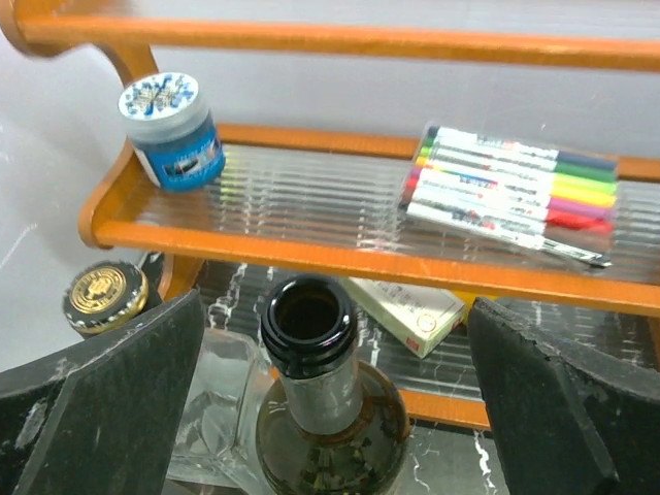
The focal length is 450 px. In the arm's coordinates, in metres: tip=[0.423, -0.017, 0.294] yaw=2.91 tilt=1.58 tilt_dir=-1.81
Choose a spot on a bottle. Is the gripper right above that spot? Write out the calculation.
Bottle: at (333, 428)
Going straight down, the gripper lands at: (332, 304)
Offset right in the image ≈ -0.001 m
Offset up in the image ≈ -0.026 m
Image right, in the arm's axes = (cos(yaw), sin(yaw)) = (cos(2.91), sin(2.91)) = (-0.973, 0.230)
Image up, in the arm's axes = (-sin(yaw), cos(yaw)) = (-0.230, -0.973)
Move = offset right × image right + offset up × image up = -0.001 × (-0.973, 0.230) + (-0.026) × (-0.230, -0.973) = (0.007, 0.025) m
Goal = tip + move = (0.423, -0.017) + (0.007, 0.025) = (0.430, 0.008) m
Length of the move = √(0.007² + 0.025²) = 0.026 m
Lined up (within 0.02 m)? 0.026 ≥ 0.02, so no
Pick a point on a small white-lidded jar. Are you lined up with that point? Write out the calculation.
Small white-lidded jar: at (169, 126)
Going straight down, the gripper lands at: (332, 304)
Offset right in the image ≈ -0.118 m
Offset up in the image ≈ 0.187 m
Image right, in the arm's axes = (cos(yaw), sin(yaw)) = (cos(2.91), sin(2.91)) = (-0.973, 0.230)
Image up, in the arm's axes = (-sin(yaw), cos(yaw)) = (-0.230, -0.973)
Move = offset right × image right + offset up × image up = -0.118 × (-0.973, 0.230) + 0.187 × (-0.230, -0.973) = (0.072, -0.209) m
Goal = tip + move = (0.423, -0.017) + (0.072, -0.209) = (0.495, -0.226) m
Length of the move = √(0.072² + (-0.209)²) = 0.221 m
Lined up (within 0.02 m)? 0.221 ≥ 0.02, so no
